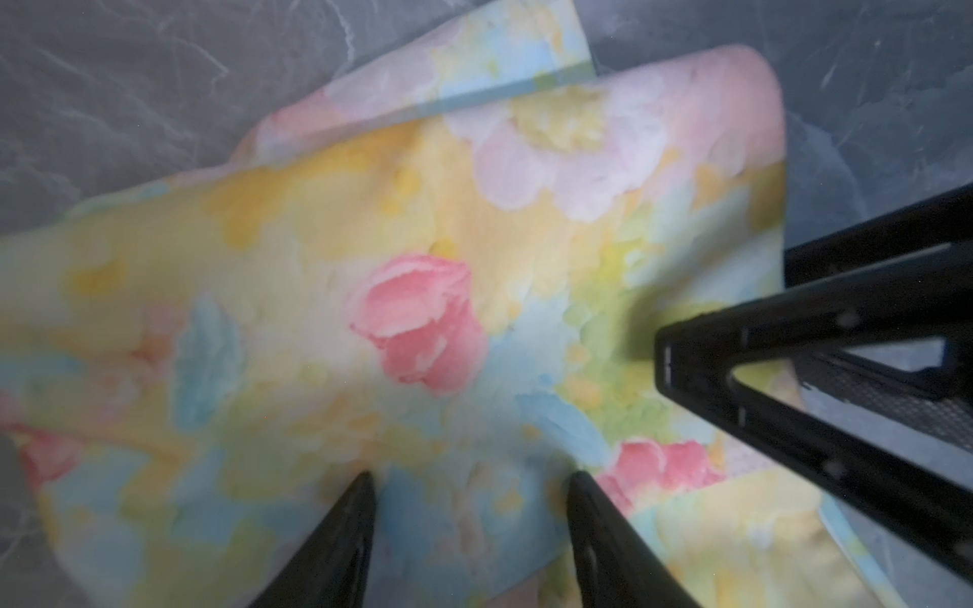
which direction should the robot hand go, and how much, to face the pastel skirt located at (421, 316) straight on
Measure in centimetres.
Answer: Move 1.4 cm to the left and 4.5 cm up.
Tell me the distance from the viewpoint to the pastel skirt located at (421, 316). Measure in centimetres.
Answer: Looks like 8.7 cm.
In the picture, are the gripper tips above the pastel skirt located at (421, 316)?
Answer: No.
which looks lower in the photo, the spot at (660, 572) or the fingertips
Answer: In the photo, the spot at (660, 572) appears lower than the fingertips.
